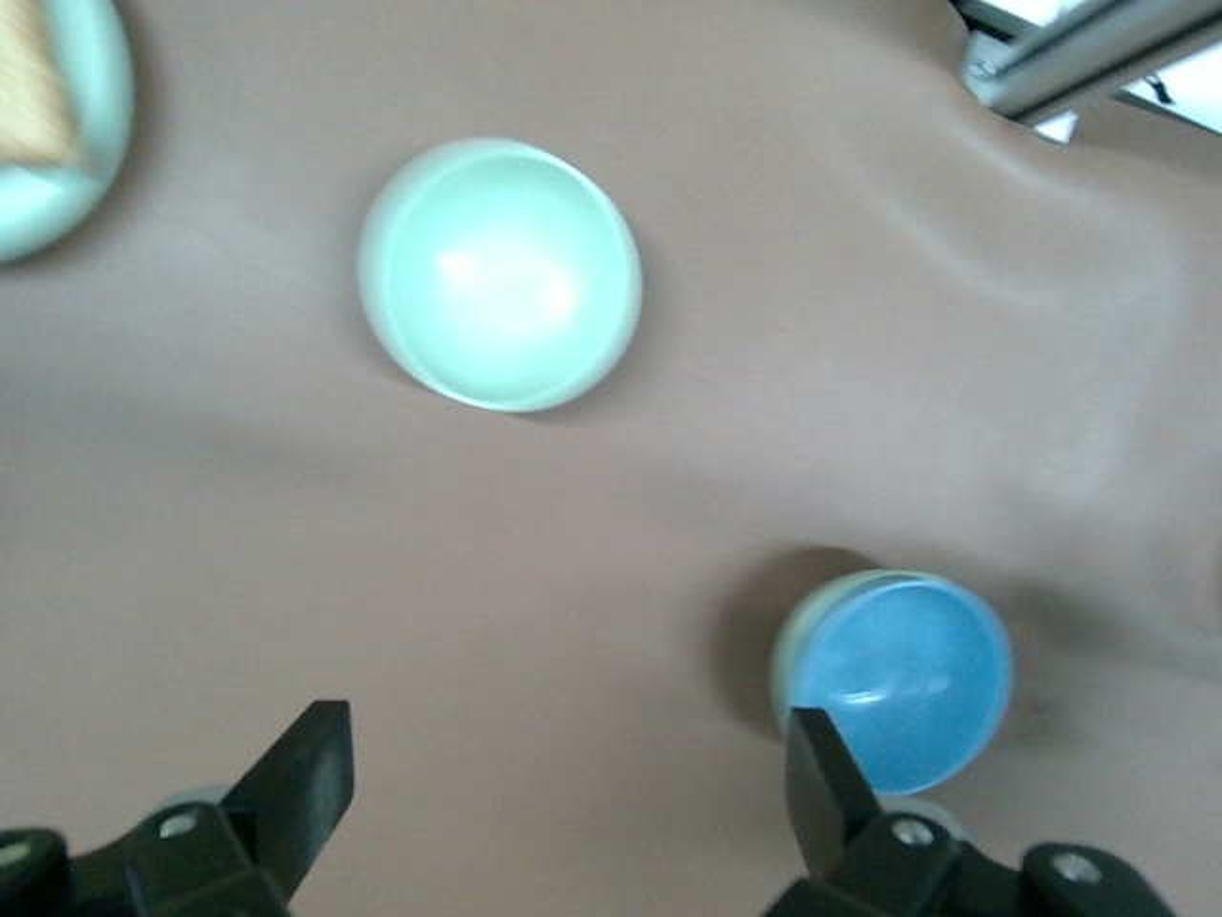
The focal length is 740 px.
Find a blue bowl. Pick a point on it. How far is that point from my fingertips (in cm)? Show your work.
Where the fingertips would meet: at (570, 746), depth: about 16.4 cm
Blue bowl: at (902, 654), depth: about 45.3 cm
Forward = object depth - fingertip depth = 45.3 - 16.4 = 28.9 cm
Right of the fingertips: about 18.5 cm
Down from the fingertips: about 5.3 cm
Distance = sqrt(forward^2 + right^2 + down^2) = sqrt(28.9^2 + 18.5^2 + 5.3^2) = 34.7 cm
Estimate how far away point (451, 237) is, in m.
0.413
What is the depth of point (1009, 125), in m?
0.458
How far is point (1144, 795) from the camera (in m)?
0.535
